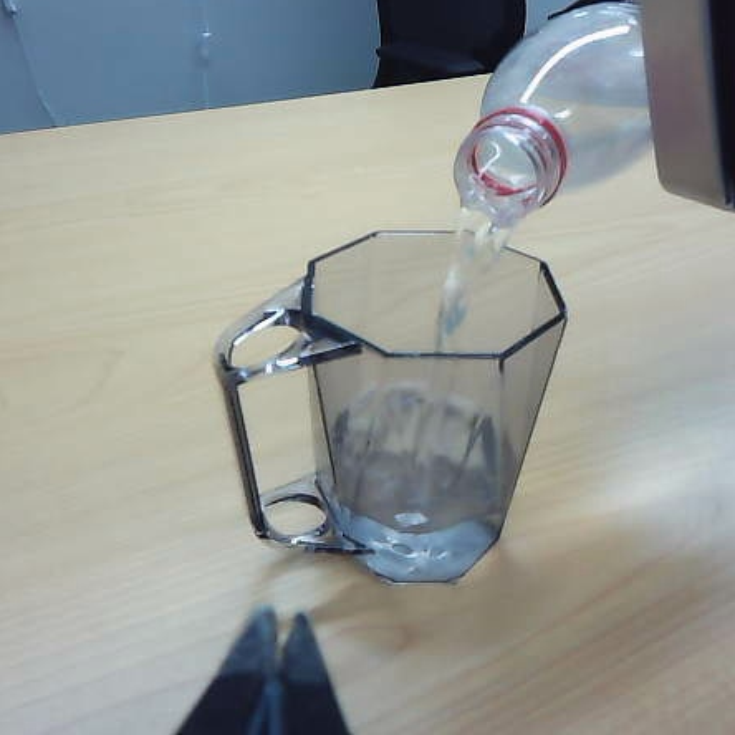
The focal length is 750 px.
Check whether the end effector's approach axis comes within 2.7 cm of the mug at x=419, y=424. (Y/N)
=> N
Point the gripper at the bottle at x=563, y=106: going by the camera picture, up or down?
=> up
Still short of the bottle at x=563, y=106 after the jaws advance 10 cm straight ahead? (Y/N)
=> Y
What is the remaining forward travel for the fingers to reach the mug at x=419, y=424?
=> 11.3 cm
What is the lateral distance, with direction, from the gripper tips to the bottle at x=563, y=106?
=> right: 7.1 cm
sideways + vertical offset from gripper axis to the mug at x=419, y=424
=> right: 2.7 cm; down: 4.7 cm
